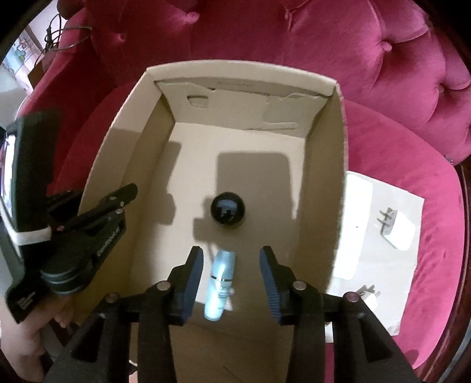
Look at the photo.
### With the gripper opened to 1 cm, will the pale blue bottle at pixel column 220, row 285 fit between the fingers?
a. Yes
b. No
b

